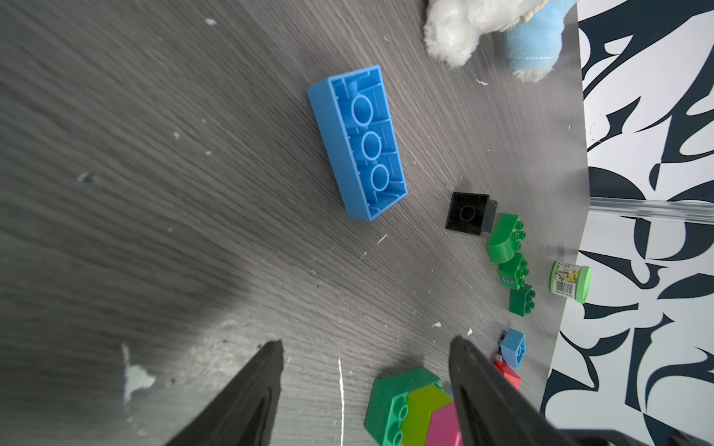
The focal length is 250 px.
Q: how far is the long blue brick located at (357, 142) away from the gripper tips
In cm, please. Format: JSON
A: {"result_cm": 8.6}
